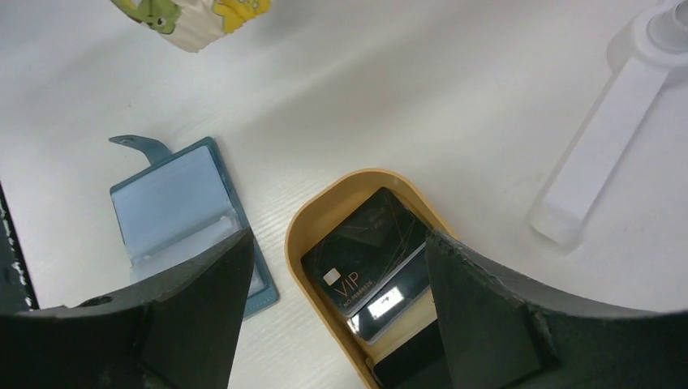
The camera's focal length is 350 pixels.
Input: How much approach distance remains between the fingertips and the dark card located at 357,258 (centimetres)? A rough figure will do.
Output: 4 centimetres.
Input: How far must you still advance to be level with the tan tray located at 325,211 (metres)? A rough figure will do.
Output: 0.07 metres.
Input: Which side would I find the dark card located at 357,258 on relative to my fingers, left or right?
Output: Right.
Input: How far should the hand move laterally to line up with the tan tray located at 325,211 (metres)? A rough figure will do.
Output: Left 0.01 metres.
